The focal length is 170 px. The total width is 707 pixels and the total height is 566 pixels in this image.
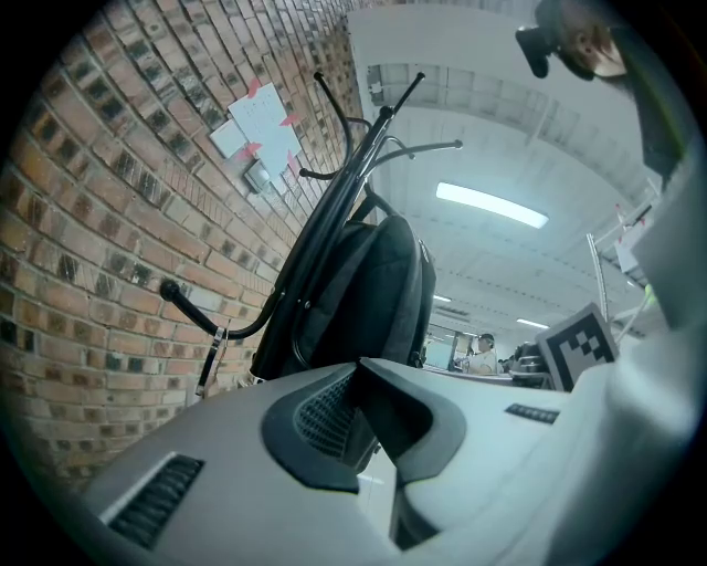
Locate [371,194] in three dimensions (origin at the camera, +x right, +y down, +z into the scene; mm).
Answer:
(31, -172, 306)

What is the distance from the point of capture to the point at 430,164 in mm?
1451

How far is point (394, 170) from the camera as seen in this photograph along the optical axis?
1.683 meters

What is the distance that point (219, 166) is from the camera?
12.38 inches

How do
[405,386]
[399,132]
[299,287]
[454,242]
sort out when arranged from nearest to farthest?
[405,386] → [299,287] → [399,132] → [454,242]

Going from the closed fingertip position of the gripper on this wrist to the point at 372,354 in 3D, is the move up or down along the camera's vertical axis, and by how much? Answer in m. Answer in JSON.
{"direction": "down", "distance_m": 0.027}

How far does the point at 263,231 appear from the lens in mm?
540

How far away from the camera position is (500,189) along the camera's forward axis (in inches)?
52.08

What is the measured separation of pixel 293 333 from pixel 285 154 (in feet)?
2.116

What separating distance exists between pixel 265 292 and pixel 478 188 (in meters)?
2.188

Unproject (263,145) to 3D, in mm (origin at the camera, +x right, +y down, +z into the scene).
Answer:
(-297, -437, 407)

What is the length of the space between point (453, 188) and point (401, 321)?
60.75 inches

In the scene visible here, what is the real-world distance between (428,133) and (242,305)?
1895mm

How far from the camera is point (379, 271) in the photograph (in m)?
0.198

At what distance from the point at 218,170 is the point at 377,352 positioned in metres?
0.556

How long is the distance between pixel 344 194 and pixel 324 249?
10.2cm

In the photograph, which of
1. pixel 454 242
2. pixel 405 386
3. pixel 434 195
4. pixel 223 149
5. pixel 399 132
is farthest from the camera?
pixel 454 242

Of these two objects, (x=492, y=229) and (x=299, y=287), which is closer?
(x=299, y=287)

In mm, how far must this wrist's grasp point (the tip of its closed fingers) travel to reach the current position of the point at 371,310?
79

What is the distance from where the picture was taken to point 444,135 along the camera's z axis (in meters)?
1.109

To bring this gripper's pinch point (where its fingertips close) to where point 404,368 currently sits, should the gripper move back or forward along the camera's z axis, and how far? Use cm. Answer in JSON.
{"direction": "back", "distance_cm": 1.9}

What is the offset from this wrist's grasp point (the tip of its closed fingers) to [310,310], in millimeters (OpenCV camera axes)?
(-65, -17, 95)

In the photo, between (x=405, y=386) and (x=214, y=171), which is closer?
(x=405, y=386)

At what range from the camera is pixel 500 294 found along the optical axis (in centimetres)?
324.8

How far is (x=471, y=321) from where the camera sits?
4.019 m

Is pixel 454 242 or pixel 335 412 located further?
pixel 454 242

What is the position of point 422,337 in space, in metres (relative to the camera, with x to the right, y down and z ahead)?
(0.083, 0.070, 0.193)
